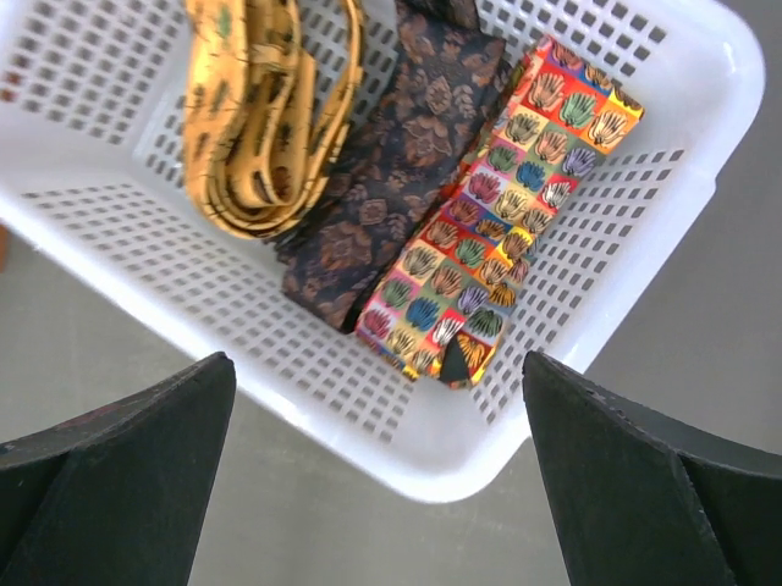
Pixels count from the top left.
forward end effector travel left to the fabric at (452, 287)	100 millimeters
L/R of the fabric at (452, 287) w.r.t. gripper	right
